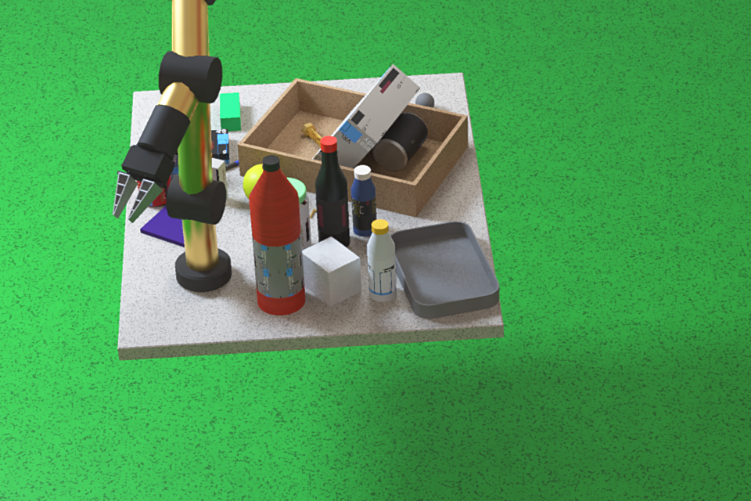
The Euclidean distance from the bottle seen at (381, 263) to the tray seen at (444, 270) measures 0.17 m.
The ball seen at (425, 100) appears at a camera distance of 4.55 m.
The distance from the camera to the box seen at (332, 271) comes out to 4.02 m.
